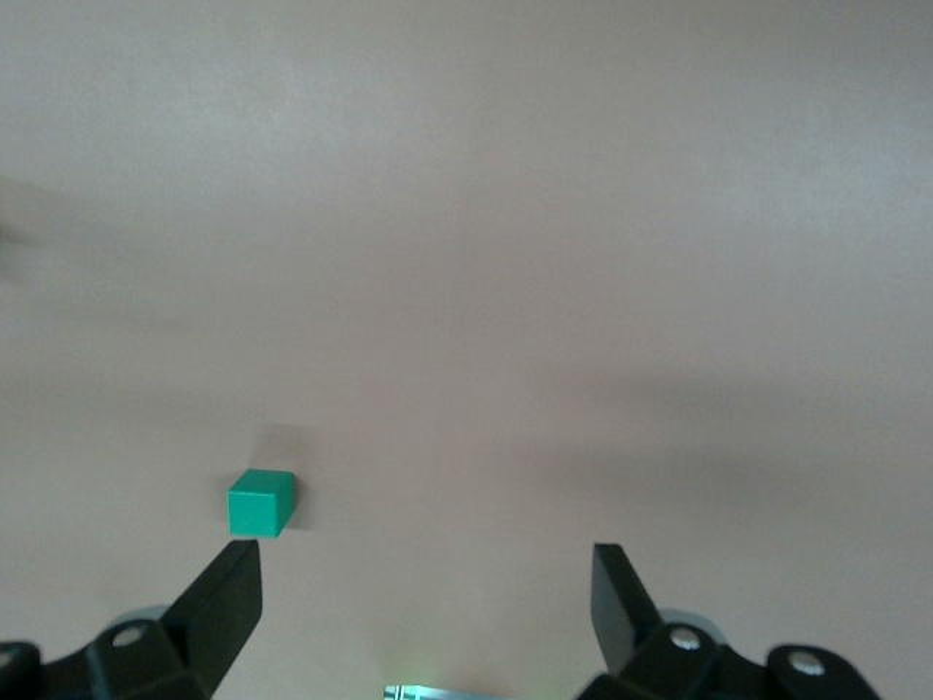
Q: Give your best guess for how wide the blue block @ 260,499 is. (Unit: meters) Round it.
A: 0.06
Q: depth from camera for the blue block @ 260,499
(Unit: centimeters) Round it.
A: 54
